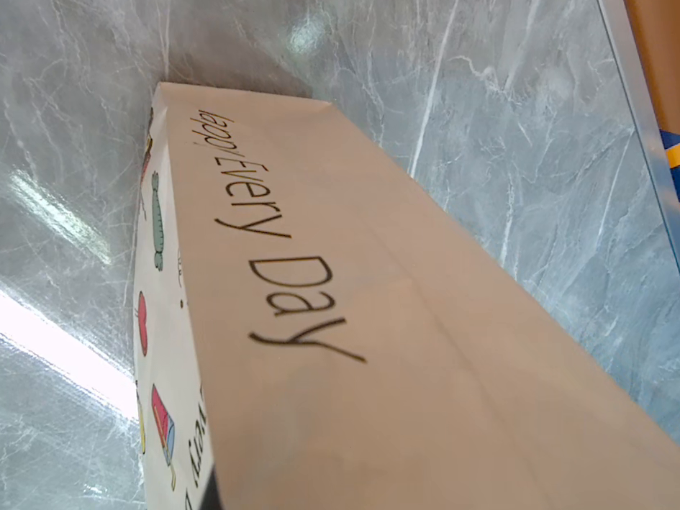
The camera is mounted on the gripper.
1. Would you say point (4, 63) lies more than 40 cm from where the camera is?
No.
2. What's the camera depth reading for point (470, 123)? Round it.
Approx. 40 cm.
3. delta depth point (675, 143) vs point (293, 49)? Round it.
Approx. 25 cm.
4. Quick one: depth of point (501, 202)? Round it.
Approx. 46 cm.
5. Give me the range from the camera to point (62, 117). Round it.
Approx. 25 cm.
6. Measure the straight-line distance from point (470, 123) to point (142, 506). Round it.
Approx. 40 cm.
